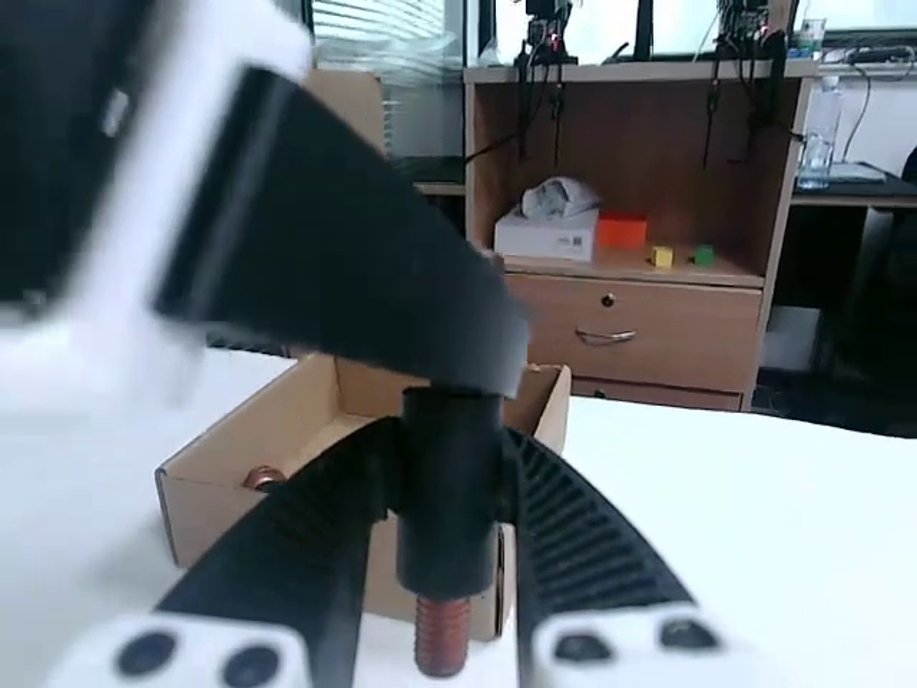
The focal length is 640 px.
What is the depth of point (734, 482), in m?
0.355
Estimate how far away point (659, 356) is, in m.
1.151
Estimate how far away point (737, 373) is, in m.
1.126
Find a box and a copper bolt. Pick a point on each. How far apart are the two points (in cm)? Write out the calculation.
Box: pixel (562, 237), depth ≈ 118.7 cm
Copper bolt: pixel (440, 641), depth ≈ 13.2 cm
Offset in the image plane ≈ 31.0 cm
Depth offset = 118.7 - 13.2 = 105.5 cm
Straight-line distance = √(offset in the image plane² + depth offset²) = √(31.0² + 105.5²) = 110.0 cm
